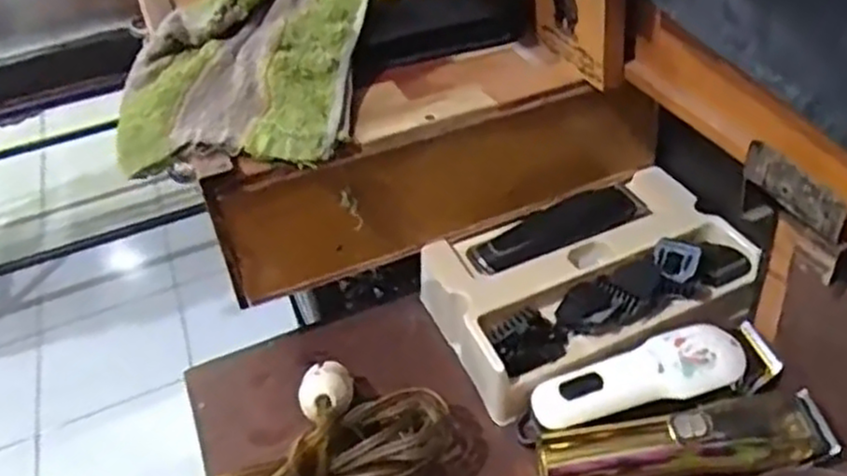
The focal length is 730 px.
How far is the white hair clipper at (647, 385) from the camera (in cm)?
49.7
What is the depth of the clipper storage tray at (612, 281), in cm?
56.7
